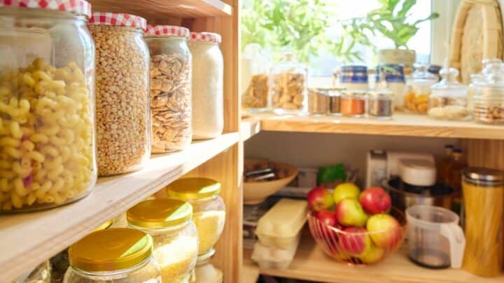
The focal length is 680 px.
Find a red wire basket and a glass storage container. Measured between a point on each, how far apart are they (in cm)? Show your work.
Red wire basket: at (358, 241), depth ≈ 154.3 cm
Glass storage container: at (122, 93), depth ≈ 93.1 cm
Difference in the image plane ≈ 50.9 cm
Depth difference = 154.3 − 93.1 = 61.2 cm
Total distance = √(difference in the image plane² + depth difference²) = √(50.9² + 61.2²) = 79.6 cm
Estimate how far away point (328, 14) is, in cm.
188.2
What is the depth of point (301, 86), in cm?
173.6
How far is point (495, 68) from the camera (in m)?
1.506
